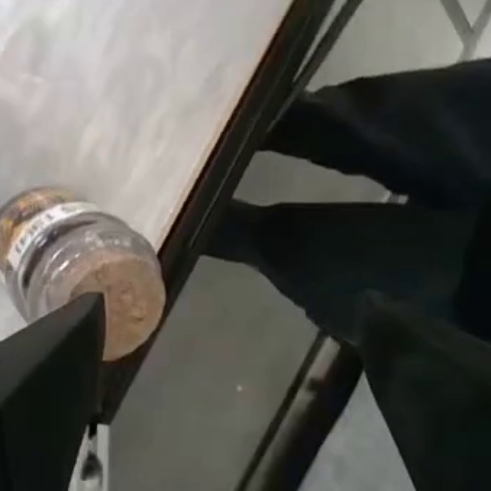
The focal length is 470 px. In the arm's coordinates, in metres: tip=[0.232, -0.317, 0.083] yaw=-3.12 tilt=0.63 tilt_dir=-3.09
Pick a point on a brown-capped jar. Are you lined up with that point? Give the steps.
Brown-capped jar: pixel (67, 252)
Going straight down, the gripper lands at: (75, 220)
Error right in the picture ≈ -0.020 m
Error up in the picture ≈ 0.005 m (measured parallel to the ground, though from here the point appears below the landing spot)
Picture right, in the arm's axes = (cos(yaw), sin(yaw)) = (cos(-3.12), sin(-3.12)) = (-1.000, -0.022)
Picture up, in the arm's axes = (-sin(yaw), cos(yaw)) = (0.022, -1.000)
Move = error right * picture right + error up * picture up = -0.020 * (-1.000, -0.022) + 0.005 * (0.022, -1.000) = (0.020, -0.005) m
Target = tip + move = (0.232, -0.317) + (0.020, -0.005) = (0.252, -0.322) m
Length of the move = sqrt(0.020^2 + (-0.005)^2) = 0.021 m
Lined up (within 0.02 m)? 0.021 >= 0.02, so no
